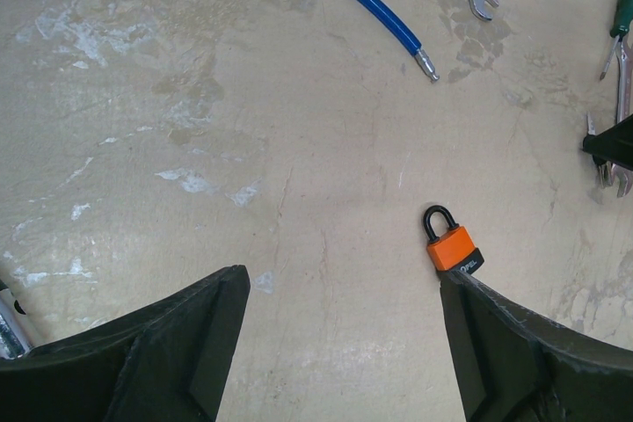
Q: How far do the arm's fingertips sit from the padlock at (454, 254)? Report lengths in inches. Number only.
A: 8.7
